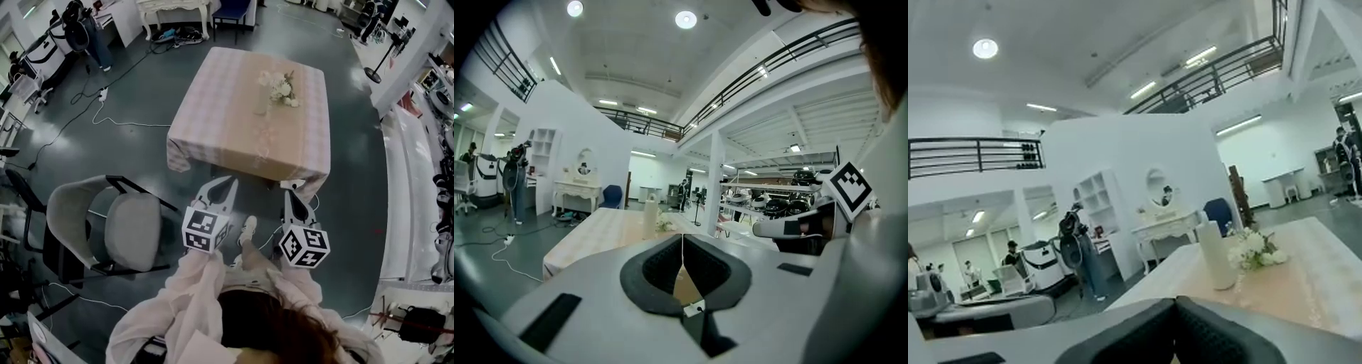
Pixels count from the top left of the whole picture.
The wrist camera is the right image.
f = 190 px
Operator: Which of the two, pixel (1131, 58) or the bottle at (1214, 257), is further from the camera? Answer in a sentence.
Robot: Pixel (1131, 58) is further.
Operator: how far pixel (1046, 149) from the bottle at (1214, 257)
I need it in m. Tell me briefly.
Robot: ~5.01 m
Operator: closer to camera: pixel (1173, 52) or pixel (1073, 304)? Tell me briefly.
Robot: pixel (1073, 304)
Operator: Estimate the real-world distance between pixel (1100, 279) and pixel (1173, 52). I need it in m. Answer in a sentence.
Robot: The distance is about 7.25 m.
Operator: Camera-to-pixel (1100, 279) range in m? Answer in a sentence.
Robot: Its depth is about 2.55 m.
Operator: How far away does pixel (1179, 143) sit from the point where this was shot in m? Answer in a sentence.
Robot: It's about 2.86 m away.
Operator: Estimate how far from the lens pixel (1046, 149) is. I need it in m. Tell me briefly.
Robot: 4.74 m from the camera.
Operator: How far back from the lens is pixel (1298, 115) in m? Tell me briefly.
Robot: Roughly 3.60 m from the viewpoint.
